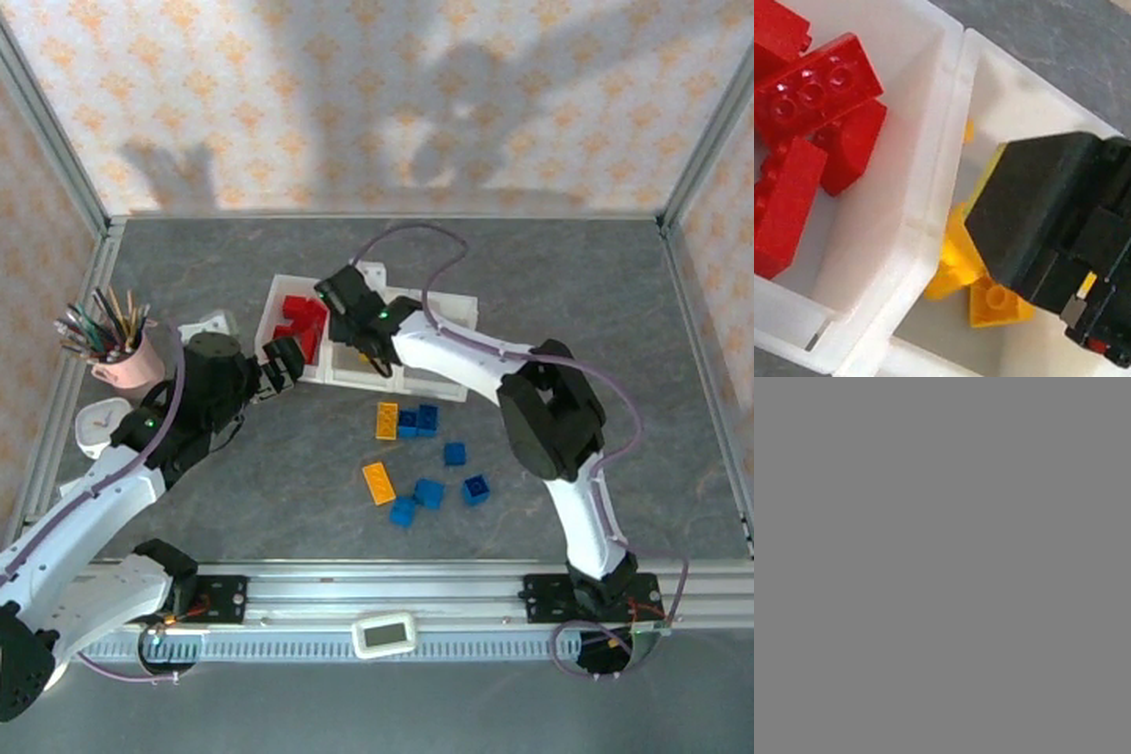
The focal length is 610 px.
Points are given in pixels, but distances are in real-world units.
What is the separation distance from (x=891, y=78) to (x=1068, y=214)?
0.520 feet

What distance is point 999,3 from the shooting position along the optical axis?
0.498 m

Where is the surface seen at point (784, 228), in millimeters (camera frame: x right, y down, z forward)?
(-70, 17, 265)

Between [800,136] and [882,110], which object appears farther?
[882,110]

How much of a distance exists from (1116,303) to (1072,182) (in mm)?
43

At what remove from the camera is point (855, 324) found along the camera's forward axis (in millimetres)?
249

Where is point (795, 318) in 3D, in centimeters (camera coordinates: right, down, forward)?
(-6.0, 5.3, 24.4)

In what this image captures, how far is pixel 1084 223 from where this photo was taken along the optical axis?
0.699ft

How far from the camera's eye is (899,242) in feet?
0.803

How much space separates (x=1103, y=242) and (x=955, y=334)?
0.167 meters

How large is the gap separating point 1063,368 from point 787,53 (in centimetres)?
20.9

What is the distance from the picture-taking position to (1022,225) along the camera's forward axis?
21.7 cm

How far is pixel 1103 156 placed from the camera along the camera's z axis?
213mm

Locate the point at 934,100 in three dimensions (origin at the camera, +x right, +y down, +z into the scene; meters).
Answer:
(-0.005, -0.041, 0.291)

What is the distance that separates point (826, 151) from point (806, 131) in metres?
0.016

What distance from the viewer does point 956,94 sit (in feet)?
0.984

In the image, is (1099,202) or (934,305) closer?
(1099,202)

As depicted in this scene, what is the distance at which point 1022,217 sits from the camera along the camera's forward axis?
0.218 metres

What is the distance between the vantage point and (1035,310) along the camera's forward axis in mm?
349

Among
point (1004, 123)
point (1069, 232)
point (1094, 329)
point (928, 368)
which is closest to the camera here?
point (1094, 329)

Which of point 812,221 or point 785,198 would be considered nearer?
point 785,198

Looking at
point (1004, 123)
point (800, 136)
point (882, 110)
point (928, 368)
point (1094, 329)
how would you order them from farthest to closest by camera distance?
point (1004, 123) > point (882, 110) > point (800, 136) > point (928, 368) > point (1094, 329)

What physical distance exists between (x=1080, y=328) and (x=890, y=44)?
0.189m
